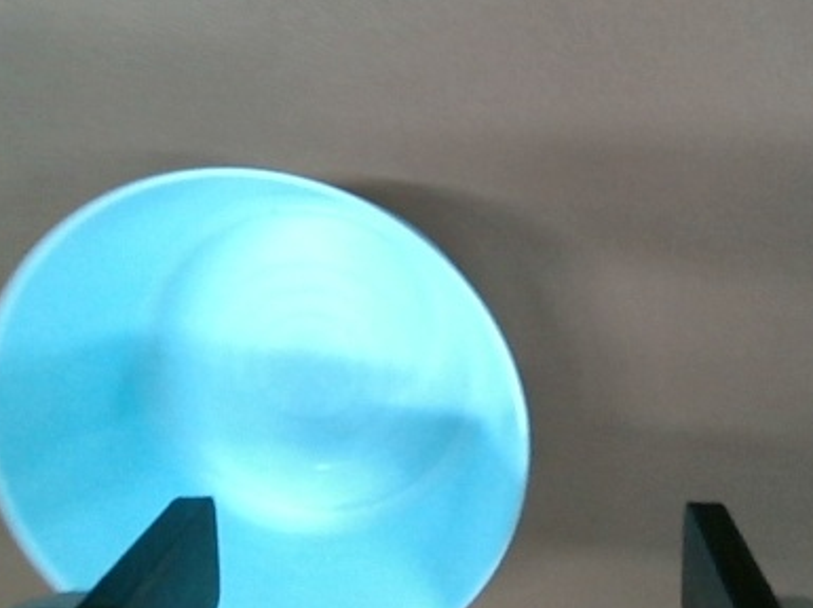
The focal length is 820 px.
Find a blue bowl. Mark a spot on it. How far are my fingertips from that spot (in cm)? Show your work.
Where the fingertips would meet: pixel (458, 522), depth ≈ 16.4 cm
Blue bowl: pixel (246, 338), depth ≈ 21.0 cm
Ahead = object depth − fingertip depth = 21.0 − 16.4 = 4.6 cm
Right of the fingertips ≈ -5.8 cm
Down from the fingertips ≈ -3.0 cm
Straight-line distance = √(ahead² + right² + down²) = √(4.6² + (-5.8)² + (-3.0)²) = 8.0 cm
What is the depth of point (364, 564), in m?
0.21
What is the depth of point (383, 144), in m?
0.20
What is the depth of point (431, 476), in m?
0.21
